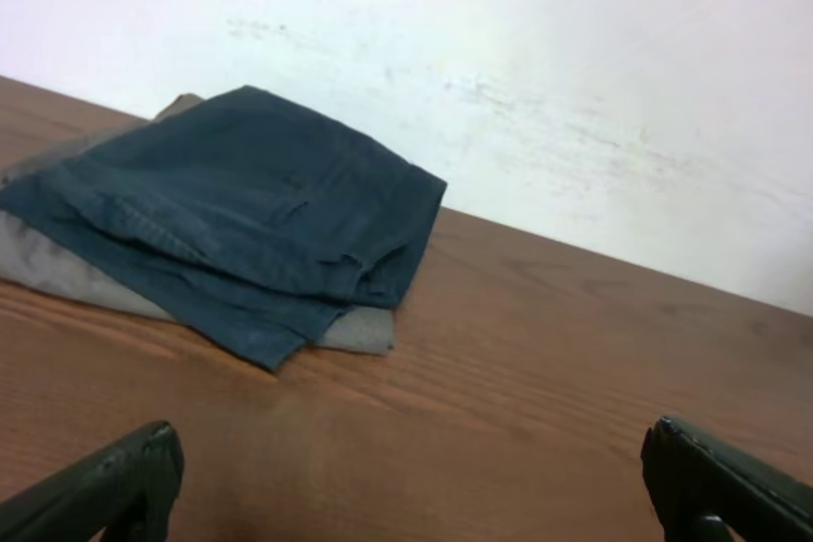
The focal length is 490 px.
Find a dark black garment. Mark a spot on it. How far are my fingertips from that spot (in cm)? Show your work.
Where the fingertips would meet: at (409, 445), depth ≈ 9.5 cm
Dark black garment: at (246, 210), depth ≈ 39.5 cm
Forward = object depth - fingertip depth = 39.5 - 9.5 = 30.0 cm
Right of the fingertips ≈ -13.5 cm
Down from the fingertips ≈ -8.4 cm
Total distance = √(forward² + right² + down²) = √(30.0² + (-13.5)² + (-8.4)²) = 34.0 cm
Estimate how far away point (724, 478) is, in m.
0.071
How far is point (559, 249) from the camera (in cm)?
62.5
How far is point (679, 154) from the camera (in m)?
0.578
